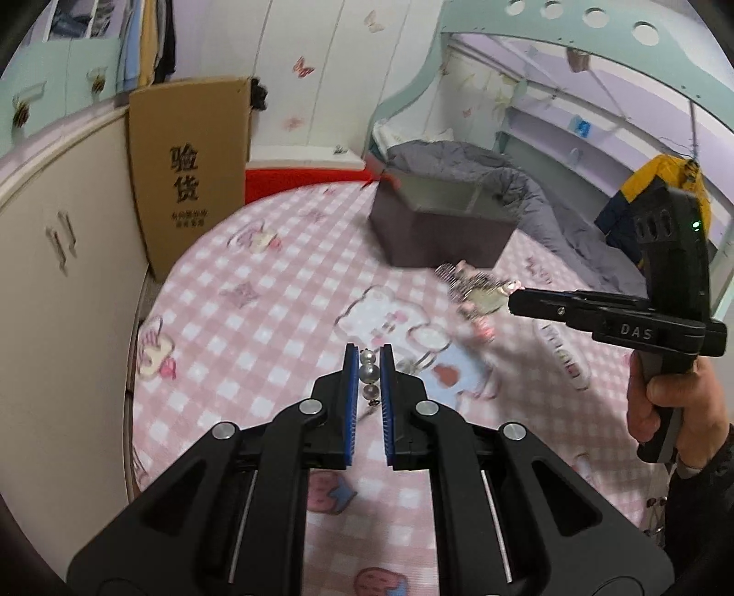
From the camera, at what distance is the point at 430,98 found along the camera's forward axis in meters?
1.601

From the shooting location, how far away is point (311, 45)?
1.131 m

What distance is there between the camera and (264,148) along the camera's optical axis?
4.591ft

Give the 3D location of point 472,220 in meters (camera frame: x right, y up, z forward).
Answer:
(0.100, 0.060, 0.258)

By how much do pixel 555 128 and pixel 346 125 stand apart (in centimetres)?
148.8

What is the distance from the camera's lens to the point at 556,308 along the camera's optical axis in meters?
0.154

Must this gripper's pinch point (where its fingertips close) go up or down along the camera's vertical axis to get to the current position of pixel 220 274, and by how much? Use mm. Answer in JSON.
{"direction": "up", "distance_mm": 42}

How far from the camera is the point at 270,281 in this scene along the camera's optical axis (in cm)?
22.4

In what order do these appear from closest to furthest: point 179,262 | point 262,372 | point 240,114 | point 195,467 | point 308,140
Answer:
point 195,467
point 262,372
point 179,262
point 240,114
point 308,140

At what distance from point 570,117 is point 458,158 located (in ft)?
3.301

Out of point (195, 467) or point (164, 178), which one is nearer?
point (195, 467)

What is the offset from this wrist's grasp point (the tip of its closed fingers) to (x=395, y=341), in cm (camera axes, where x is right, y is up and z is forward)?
(2.0, -0.9, 7.7)

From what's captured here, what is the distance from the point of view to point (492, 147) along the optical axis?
6.722ft

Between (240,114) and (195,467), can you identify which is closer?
(195,467)

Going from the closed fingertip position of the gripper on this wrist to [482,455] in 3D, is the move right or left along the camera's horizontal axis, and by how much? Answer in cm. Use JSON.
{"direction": "right", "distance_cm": 3.2}

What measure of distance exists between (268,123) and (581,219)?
5.969 feet

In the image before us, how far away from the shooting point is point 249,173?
1.219 m

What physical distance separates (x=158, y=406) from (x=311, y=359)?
0.351 ft

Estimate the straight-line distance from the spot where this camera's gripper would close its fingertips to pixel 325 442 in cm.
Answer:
6.3

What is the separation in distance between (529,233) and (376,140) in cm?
110.1

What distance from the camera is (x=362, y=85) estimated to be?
1417mm

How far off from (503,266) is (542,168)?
196.7cm

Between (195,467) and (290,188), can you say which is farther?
(290,188)

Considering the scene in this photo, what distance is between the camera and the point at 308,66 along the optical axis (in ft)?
4.012

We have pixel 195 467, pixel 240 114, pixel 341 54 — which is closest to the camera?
pixel 195 467

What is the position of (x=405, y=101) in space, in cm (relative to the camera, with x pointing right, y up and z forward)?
(23.5, 117.3, 155.4)

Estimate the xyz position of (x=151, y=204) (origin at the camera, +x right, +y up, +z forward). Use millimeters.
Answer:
(-811, 292, 796)
